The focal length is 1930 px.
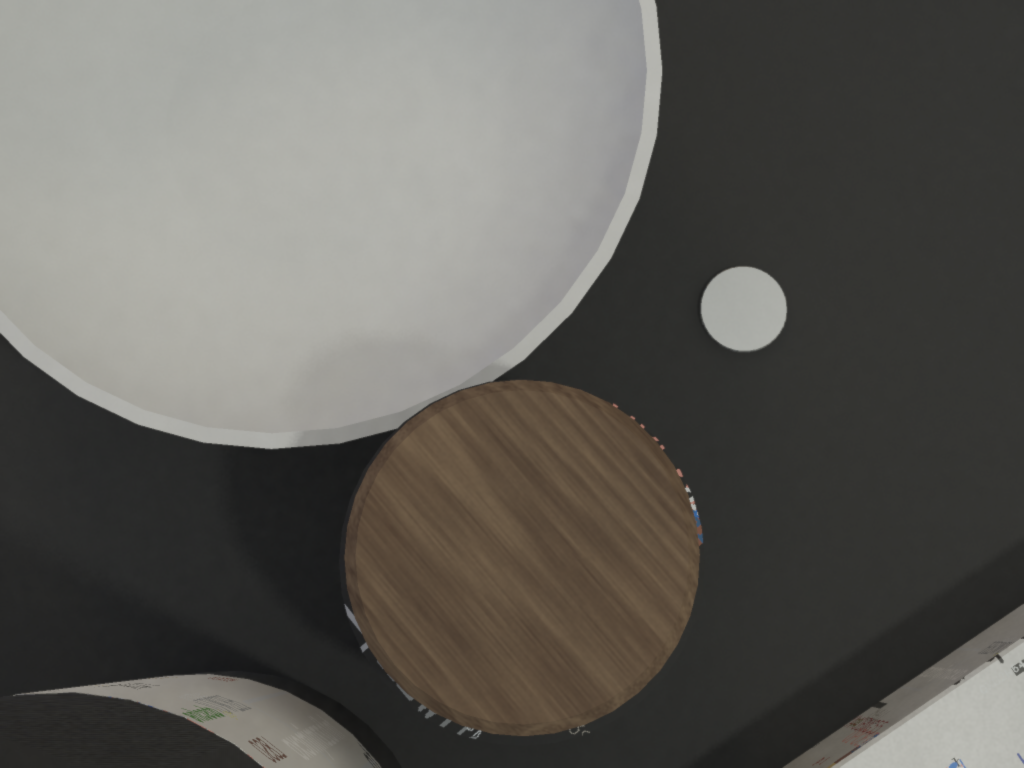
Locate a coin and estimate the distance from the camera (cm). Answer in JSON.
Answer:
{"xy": [743, 309], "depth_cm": 42.2}

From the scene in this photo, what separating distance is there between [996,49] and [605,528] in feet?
0.574

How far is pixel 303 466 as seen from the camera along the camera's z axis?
0.420 m

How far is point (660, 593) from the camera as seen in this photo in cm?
31.9

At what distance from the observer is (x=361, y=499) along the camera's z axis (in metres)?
0.322

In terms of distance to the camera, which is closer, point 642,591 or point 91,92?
point 642,591

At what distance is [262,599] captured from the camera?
16.38 inches

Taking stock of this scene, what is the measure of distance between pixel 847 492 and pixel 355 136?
0.436 ft

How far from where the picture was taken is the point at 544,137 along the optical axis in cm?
41.3

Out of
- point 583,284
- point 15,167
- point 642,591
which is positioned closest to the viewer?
point 642,591

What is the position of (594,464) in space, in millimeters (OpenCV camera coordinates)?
(14, 13, 322)

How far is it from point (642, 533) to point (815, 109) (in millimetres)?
147

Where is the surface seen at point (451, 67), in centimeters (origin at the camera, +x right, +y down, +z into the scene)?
(-1.3, -7.0, 42.6)

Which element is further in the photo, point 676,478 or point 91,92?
point 91,92

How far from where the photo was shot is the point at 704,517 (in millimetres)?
418

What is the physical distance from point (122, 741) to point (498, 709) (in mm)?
112

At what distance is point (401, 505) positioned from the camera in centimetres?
32.1

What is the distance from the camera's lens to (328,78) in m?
0.427
